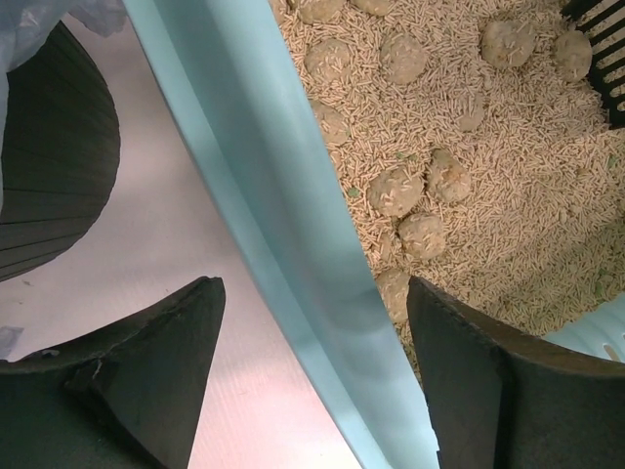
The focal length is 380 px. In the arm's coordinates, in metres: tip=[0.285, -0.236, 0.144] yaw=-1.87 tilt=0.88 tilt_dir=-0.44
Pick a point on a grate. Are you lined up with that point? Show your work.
Grate: at (608, 87)
Spot straight below the gripper: (313, 284)
Error right in the image ~ 0.234 m
Error up in the image ~ 0.129 m
Image right, in the arm's axes = (cos(yaw), sin(yaw)) = (cos(-1.87), sin(-1.87)) = (-0.295, -0.956)
Image up, in the arm's axes = (-sin(yaw), cos(yaw)) = (0.956, -0.295)
Move = error right * image right + error up * image up = 0.234 * (-0.295, -0.956) + 0.129 * (0.956, -0.295) = (0.054, -0.262) m
Target = tip + move = (0.285, -0.236) + (0.054, -0.262) = (0.339, -0.498) m
Length of the move = sqrt(0.054**2 + (-0.262)**2) = 0.268 m
Lined up (within 0.02 m)? 0.268 >= 0.02, so no
